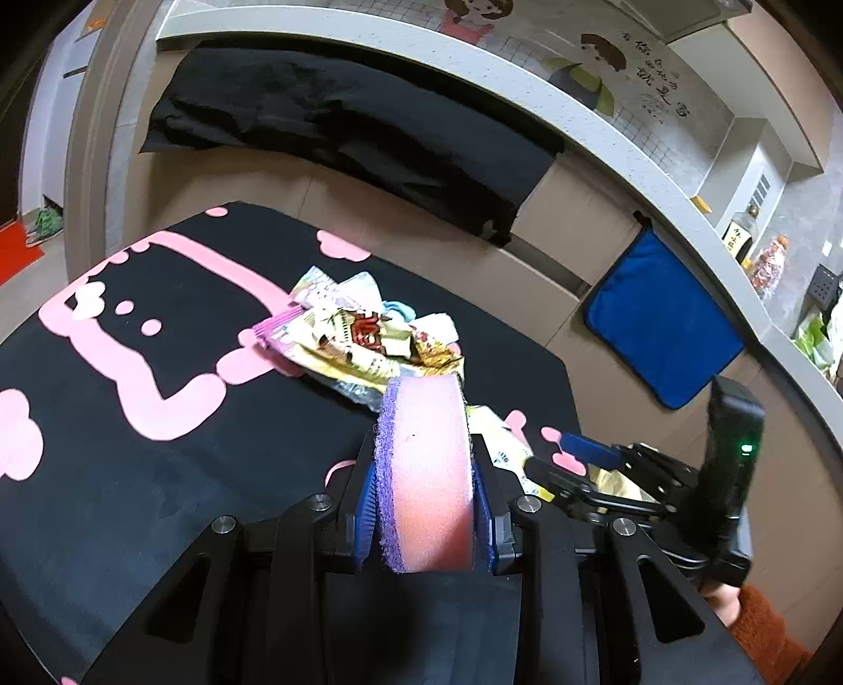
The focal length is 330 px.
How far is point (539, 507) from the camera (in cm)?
7.1
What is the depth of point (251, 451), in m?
0.184
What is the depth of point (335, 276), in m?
0.373
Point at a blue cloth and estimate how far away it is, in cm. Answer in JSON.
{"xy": [664, 322], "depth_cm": 42.9}
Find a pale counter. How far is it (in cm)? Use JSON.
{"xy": [606, 132], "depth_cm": 28.7}
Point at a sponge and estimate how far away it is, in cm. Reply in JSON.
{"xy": [427, 464], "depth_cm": 8.7}
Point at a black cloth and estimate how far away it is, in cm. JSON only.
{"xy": [343, 127], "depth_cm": 32.7}
